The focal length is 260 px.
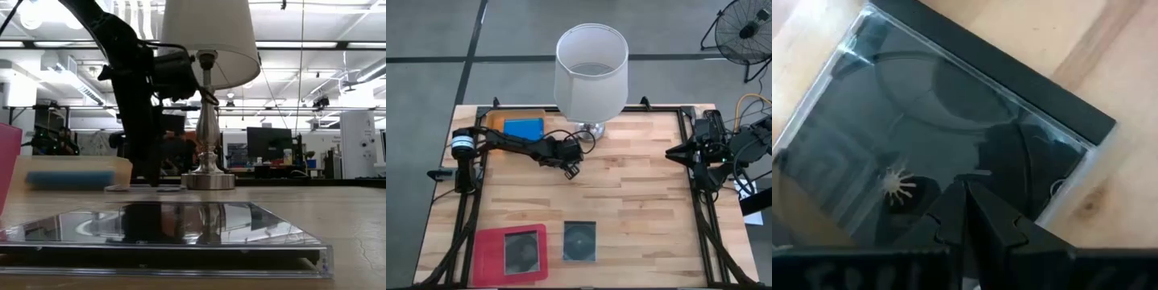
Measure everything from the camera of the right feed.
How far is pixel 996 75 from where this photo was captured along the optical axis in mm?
117

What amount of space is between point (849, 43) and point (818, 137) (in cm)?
5.1

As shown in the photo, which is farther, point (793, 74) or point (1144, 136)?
point (793, 74)

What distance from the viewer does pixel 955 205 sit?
0.262 ft

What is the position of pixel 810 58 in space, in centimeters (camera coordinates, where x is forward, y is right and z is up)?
(13.1, -8.2, 4.6)

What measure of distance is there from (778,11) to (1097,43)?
164mm

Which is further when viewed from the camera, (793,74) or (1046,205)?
(793,74)

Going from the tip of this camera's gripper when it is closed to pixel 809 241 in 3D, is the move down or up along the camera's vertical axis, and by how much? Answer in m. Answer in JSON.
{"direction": "down", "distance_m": 0.029}

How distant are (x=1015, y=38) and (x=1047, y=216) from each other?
0.08 meters

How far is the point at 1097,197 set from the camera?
0.11m

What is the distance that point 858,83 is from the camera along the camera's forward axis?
5.01 inches

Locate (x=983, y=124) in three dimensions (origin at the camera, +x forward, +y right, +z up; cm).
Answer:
(11.6, 0.8, 0.9)

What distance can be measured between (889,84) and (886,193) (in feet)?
0.17

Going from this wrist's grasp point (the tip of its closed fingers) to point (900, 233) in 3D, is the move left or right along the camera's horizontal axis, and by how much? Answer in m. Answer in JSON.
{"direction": "left", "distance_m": 0.031}

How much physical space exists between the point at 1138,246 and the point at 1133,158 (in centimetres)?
3.5

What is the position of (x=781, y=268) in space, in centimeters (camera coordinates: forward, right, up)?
(3.2, -2.5, -1.6)

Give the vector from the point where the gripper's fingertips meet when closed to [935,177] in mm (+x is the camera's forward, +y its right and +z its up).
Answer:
(9, -14, 5)

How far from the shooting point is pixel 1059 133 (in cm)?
11.2

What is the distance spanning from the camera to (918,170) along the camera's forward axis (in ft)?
0.40

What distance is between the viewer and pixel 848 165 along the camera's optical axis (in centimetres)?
12.6

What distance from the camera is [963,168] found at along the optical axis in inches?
4.59

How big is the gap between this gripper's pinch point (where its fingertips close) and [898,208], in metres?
0.04

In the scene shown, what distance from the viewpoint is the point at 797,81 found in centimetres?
13.1

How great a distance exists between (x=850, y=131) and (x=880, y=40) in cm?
4.8
